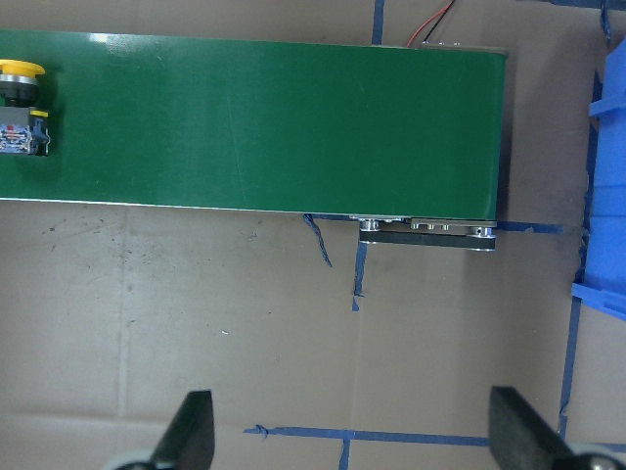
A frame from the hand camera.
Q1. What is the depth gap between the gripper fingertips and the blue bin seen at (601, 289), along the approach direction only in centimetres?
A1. roughly 29.1 cm

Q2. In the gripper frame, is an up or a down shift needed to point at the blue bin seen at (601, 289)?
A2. down

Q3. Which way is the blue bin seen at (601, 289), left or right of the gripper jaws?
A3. right

